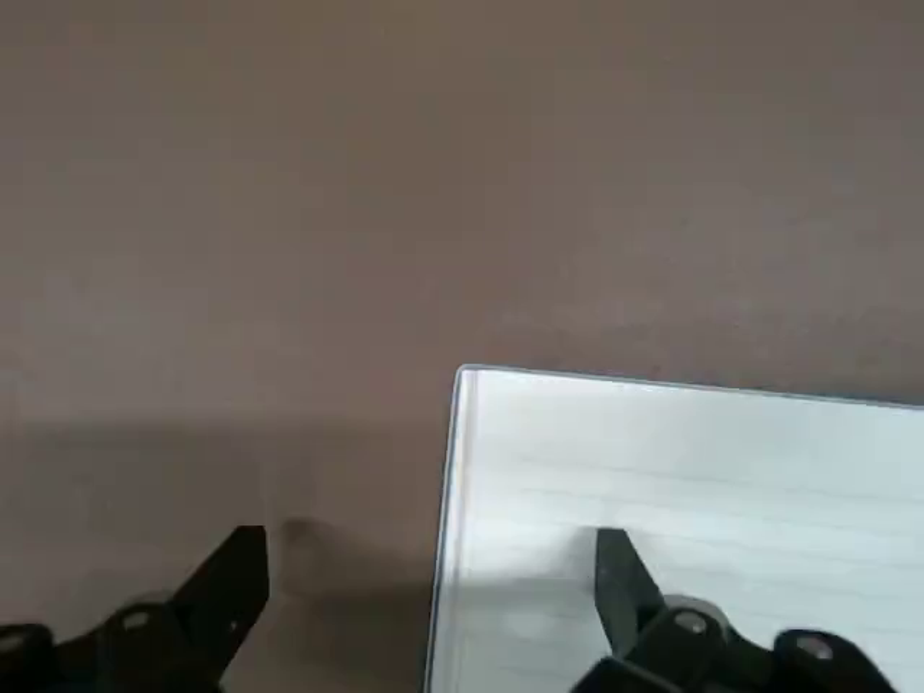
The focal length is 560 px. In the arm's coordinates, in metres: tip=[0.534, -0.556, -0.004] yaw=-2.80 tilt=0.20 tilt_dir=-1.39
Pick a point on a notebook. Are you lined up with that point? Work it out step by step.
Notebook: pixel (768, 506)
Going straight down, the gripper lands at: (434, 536)
Gap right in the image ~ 0.088 m
Gap up in the image ~ 0.010 m
Image right, in the arm's axes = (cos(yaw), sin(yaw)) = (cos(-2.80), sin(-2.80)) = (-0.942, -0.335)
Image up, in the arm's axes = (-sin(yaw), cos(yaw)) = (0.335, -0.942)
Move = gap right * image right + gap up * image up = 0.088 * (-0.942, -0.335) + 0.010 * (0.335, -0.942) = (-0.080, -0.039) m
Goal = tip + move = (0.534, -0.556) + (-0.080, -0.039) = (0.454, -0.595) m
Length of the move = sqrt((-0.080)**2 + (-0.039)**2) = 0.089 m
Lined up (within 0.02 m)? 0.089 >= 0.02, so no
